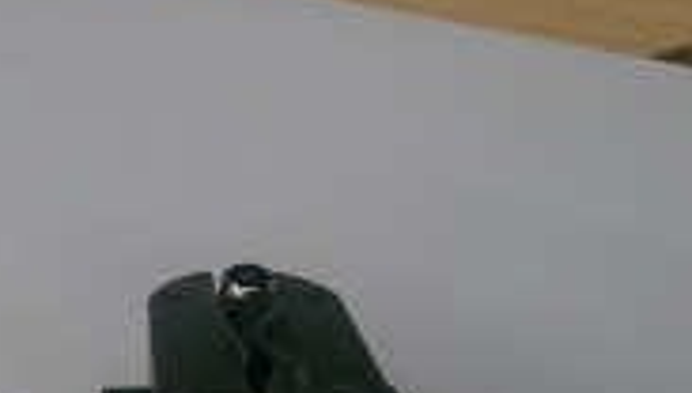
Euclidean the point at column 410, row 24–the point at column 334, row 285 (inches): 3.5
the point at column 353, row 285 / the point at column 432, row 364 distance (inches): 0.9
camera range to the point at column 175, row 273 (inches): 6.9
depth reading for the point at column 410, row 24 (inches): 9.1
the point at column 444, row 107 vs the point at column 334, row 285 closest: point at column 334, row 285
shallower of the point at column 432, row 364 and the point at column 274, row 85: point at column 432, row 364
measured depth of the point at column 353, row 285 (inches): 6.8
